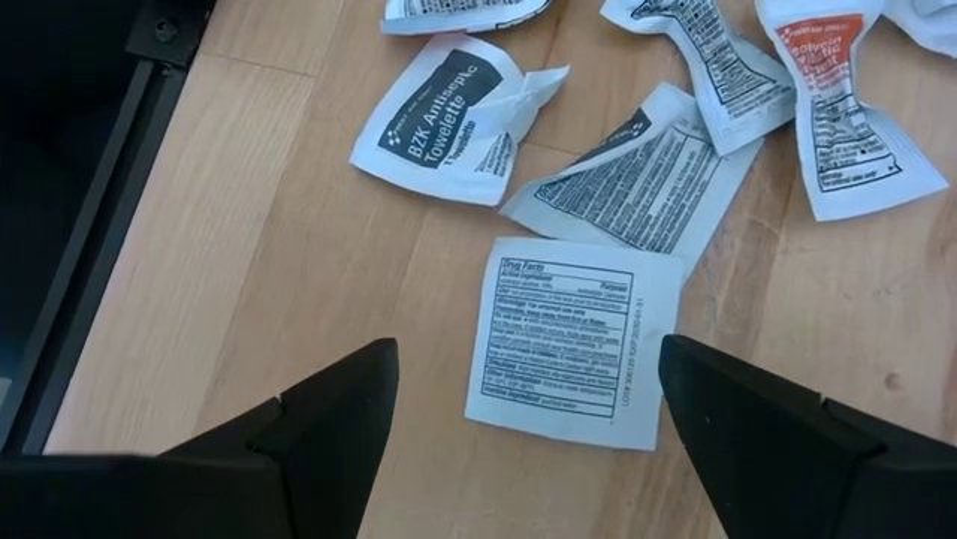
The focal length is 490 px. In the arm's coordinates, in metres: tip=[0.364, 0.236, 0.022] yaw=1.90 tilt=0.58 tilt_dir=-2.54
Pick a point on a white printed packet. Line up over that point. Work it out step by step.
White printed packet: pixel (579, 300)
Where the gripper would land: (535, 353)
Error right in the image ≈ 0.012 m
Error up in the image ≈ 0.013 m
Image right, in the arm's axes = (cos(yaw), sin(yaw)) = (cos(1.90), sin(1.90)) = (-0.323, 0.946)
Image up, in the arm's axes = (-sin(yaw), cos(yaw)) = (-0.946, -0.323)
Move = error right × image right + error up × image up = 0.012 × (-0.323, 0.946) + 0.013 × (-0.946, -0.323) = (-0.016, 0.007) m
Target = tip + move = (0.364, 0.236) + (-0.016, 0.007) = (0.348, 0.243) m
Length of the move = √((-0.016)² + 0.007²) = 0.017 m
Lined up to begin with (within 0.02 m)? 0.017 < 0.02, so yes
